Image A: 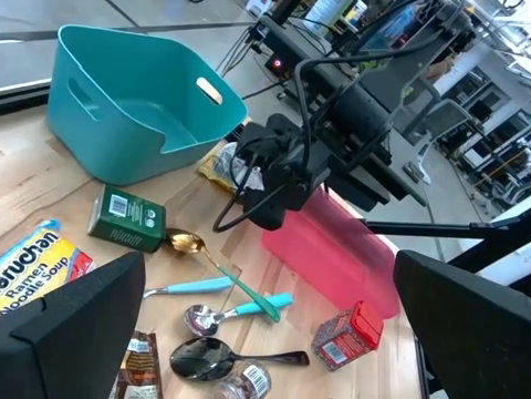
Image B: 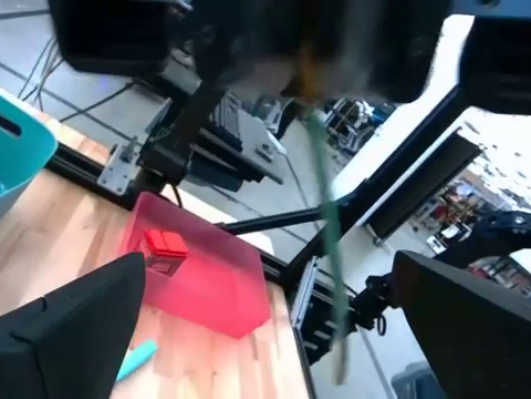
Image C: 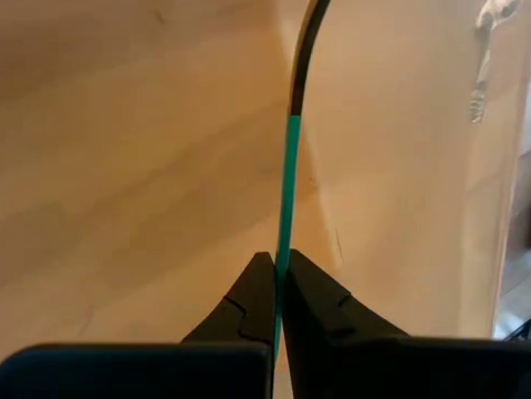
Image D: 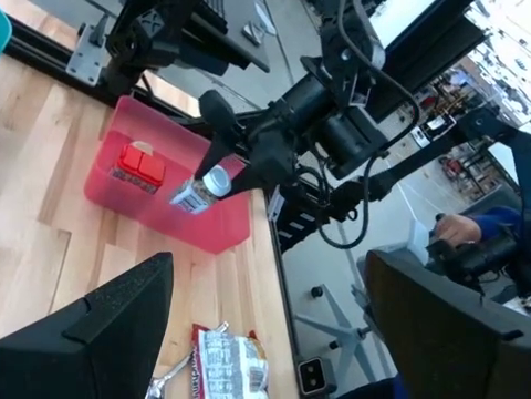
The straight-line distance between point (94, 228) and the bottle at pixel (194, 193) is 139 millimeters.
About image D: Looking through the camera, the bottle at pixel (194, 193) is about 480 millimeters away.
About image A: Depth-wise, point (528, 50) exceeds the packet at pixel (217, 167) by 3881 millimeters.
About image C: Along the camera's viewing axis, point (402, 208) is 178 millimeters out.
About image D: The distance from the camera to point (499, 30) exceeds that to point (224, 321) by 4231 millimeters.
